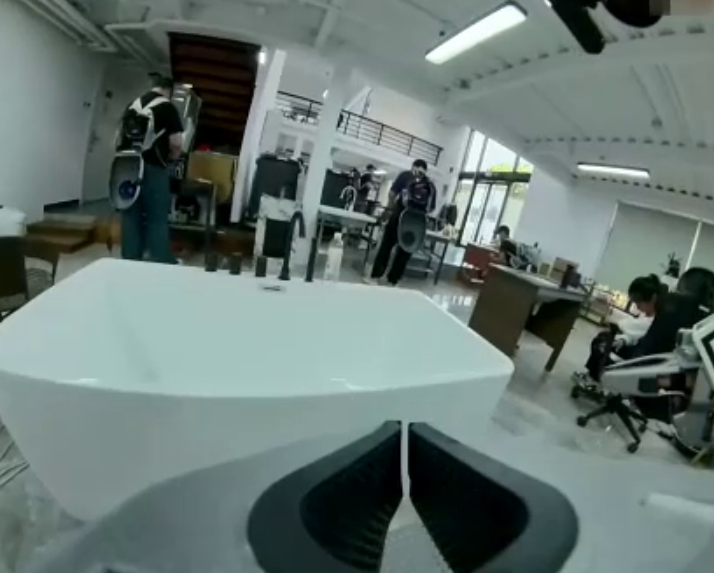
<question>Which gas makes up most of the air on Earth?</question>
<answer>Nitrogen</answer>
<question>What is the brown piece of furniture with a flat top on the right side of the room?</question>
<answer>It is a desk with some boxes and other items on it.</answer>
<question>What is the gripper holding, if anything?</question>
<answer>The gripper isn't holding anything.</answer>
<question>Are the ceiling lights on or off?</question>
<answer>They are on.</answer>
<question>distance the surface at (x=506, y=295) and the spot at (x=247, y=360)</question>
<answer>1.61 meters</answer>
